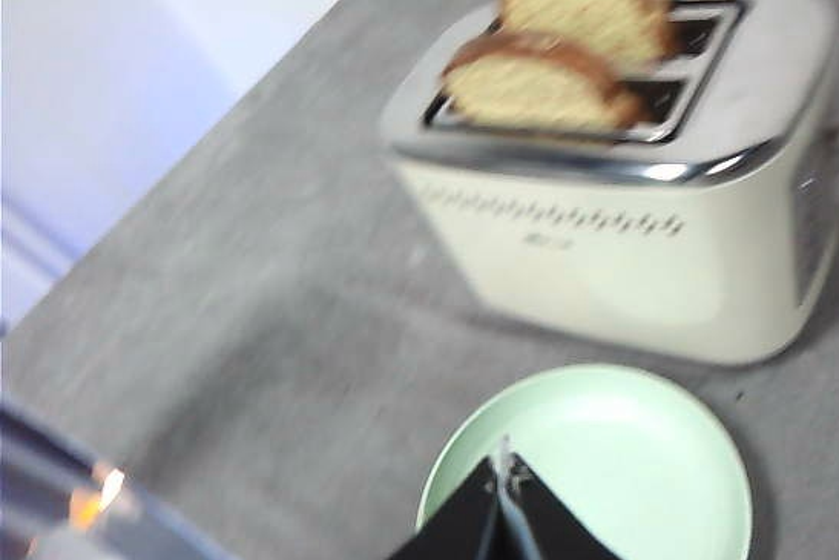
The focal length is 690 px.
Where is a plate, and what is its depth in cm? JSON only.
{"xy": [643, 482], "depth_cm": 42.4}
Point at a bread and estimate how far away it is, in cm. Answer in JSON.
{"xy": [539, 83], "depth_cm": 34.9}
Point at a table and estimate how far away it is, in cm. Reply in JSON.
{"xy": [263, 298], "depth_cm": 66.7}
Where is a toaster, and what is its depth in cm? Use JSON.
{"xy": [643, 252], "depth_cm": 36.9}
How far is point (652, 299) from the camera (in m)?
0.405
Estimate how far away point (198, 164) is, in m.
0.870
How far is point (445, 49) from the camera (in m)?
0.452
